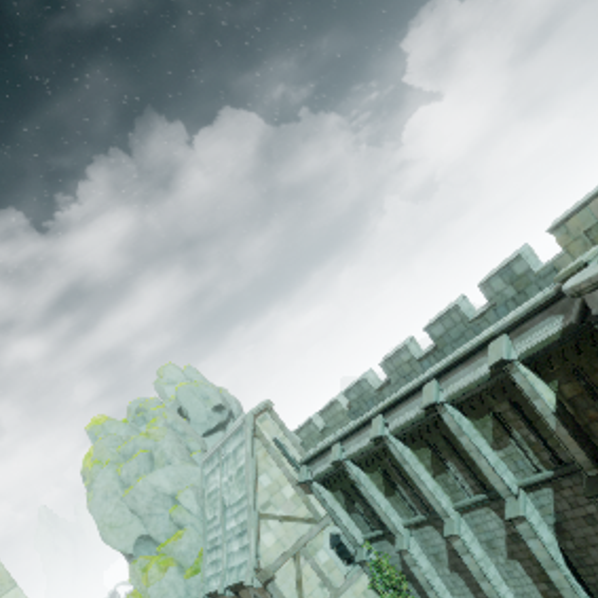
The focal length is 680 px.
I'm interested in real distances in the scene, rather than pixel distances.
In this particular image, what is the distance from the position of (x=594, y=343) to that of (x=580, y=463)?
3.81m

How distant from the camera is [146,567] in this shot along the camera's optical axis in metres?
41.8

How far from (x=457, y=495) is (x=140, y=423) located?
39.1 metres

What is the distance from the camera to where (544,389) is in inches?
714

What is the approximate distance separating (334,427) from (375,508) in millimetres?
7599

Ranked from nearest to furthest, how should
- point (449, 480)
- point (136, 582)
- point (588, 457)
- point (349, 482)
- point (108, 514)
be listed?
point (588, 457), point (449, 480), point (349, 482), point (136, 582), point (108, 514)

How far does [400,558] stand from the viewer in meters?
28.0

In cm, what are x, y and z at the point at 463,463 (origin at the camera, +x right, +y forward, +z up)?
(570, 2238, -575)

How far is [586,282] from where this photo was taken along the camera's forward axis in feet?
42.5

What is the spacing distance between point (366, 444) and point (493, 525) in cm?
571

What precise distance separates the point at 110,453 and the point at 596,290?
133 feet

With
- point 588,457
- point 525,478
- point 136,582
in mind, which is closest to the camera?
point 588,457

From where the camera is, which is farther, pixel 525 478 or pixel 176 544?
pixel 176 544

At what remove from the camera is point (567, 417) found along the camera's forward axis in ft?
58.9

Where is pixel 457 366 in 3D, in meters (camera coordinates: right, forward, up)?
(4.93, 20.43, -2.18)

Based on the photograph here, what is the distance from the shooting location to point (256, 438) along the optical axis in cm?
3102

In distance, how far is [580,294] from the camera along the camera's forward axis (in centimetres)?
1379

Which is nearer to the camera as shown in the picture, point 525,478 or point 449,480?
point 525,478

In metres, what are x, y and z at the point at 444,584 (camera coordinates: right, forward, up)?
(5.98, 26.02, -11.71)

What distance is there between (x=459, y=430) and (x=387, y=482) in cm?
631

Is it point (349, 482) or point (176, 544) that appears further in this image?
point (176, 544)

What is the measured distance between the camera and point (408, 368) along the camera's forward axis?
2791 centimetres

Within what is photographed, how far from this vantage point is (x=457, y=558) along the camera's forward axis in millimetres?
24734
